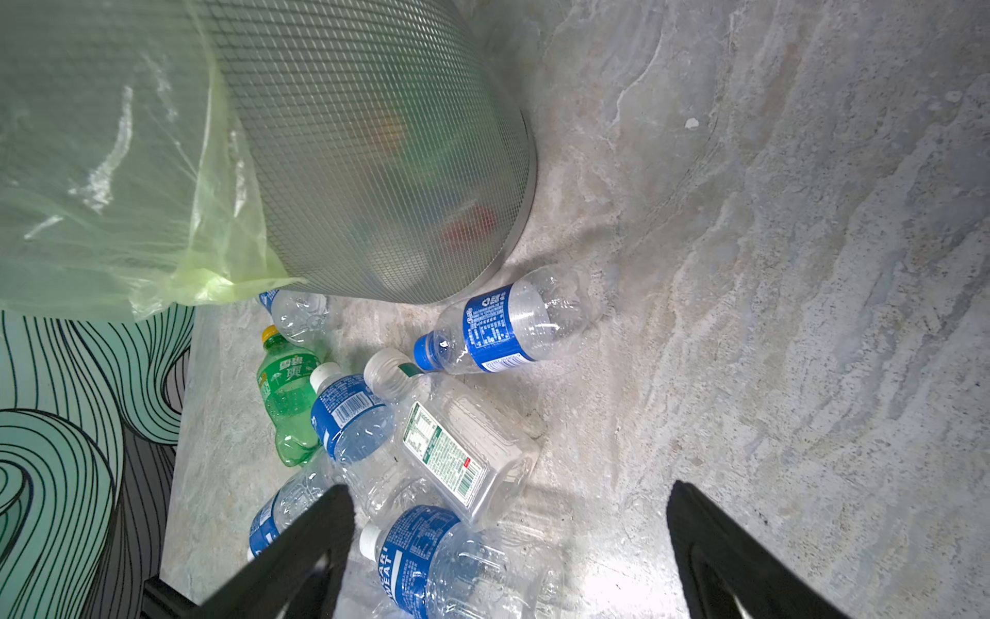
> If your eyes travel down the frame, which of the blue-capped bottle @ <524, 323> or the green-and-white label @ <431, 443> is the final one they meet?
the green-and-white label
> If the green-and-white label @ <431, 443> slid a bit leftward in the camera's view, would the room between it and the gripper become larger or smaller?
larger
> Which direction, right or left from the camera's perspective, does the green bottle @ <290, 362> travel if someone pushes it directly toward the blue-capped bottle @ <524, 323>?
right
> To keep the green bottle @ <290, 362> in view, which half of the photo should you cover, the right or left?
right
> If the camera moved only as far as the blue-capped bottle @ <524, 323> is away, would it still fall short of the green bottle @ <290, 362>?
yes
